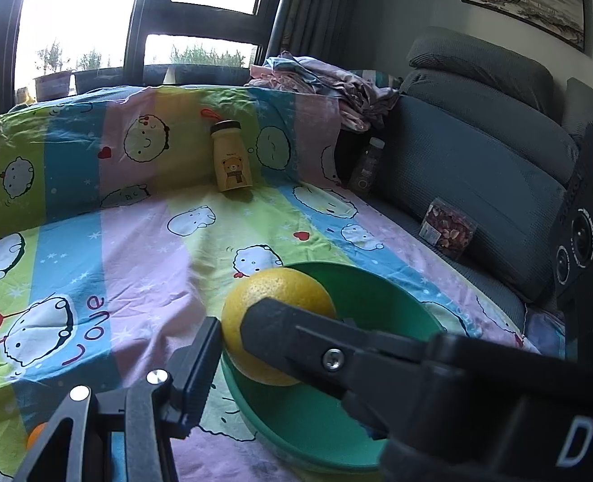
far object the yellow citrus fruit at (x=281, y=284) vs the grey sofa at (x=462, y=176): the grey sofa
far object the snack packet at (x=446, y=233) vs the bowl at (x=327, y=428): the snack packet
far object the sheet at (x=102, y=248) vs the dark bottle at (x=366, y=167): the dark bottle
far object the point at (x=444, y=310) vs the yellow bear bottle at (x=231, y=163): the yellow bear bottle at (x=231, y=163)
far object the point at (x=230, y=75) vs the point at (x=489, y=246): the point at (x=230, y=75)
